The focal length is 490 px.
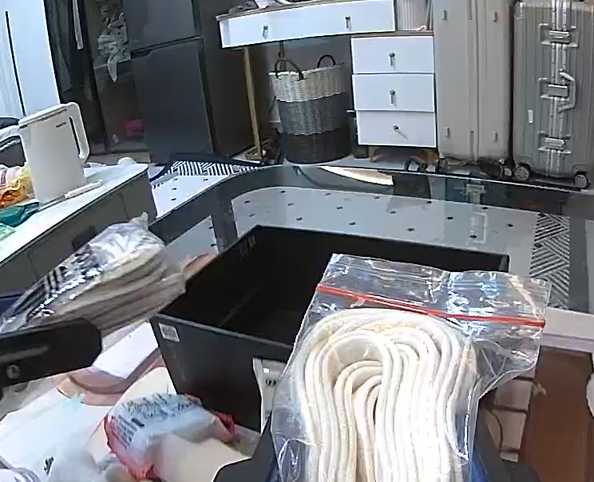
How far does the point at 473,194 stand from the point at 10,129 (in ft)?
6.260

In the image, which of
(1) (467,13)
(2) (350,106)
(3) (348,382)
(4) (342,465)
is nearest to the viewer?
(4) (342,465)

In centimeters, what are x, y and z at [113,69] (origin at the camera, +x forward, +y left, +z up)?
(262.0, 109.4, 101.4)

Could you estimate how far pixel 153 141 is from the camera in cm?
260.6

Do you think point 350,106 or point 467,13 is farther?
point 350,106

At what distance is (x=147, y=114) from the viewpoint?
2543mm

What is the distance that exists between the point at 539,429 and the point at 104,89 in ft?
9.881

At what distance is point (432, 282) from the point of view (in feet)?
0.555

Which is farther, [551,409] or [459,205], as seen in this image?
[459,205]

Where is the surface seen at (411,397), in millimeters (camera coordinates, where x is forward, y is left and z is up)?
(109, -27, -37)

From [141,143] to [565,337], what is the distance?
9.100ft

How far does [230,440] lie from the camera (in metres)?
0.245

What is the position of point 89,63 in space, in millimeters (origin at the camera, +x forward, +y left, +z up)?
(2695, 1297, 1108)

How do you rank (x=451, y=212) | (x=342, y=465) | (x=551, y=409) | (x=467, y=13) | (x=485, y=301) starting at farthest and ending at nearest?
(x=467, y=13)
(x=451, y=212)
(x=551, y=409)
(x=485, y=301)
(x=342, y=465)

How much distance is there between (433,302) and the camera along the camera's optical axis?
0.159m

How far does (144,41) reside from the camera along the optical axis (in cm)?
234.2

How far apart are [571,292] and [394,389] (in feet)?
1.096

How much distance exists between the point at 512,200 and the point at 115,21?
2635mm

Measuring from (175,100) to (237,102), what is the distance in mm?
322

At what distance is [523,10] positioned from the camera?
151.7 cm

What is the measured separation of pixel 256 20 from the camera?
204.4 centimetres

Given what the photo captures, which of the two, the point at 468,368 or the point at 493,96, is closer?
the point at 468,368

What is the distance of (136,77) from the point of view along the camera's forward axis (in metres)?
2.474
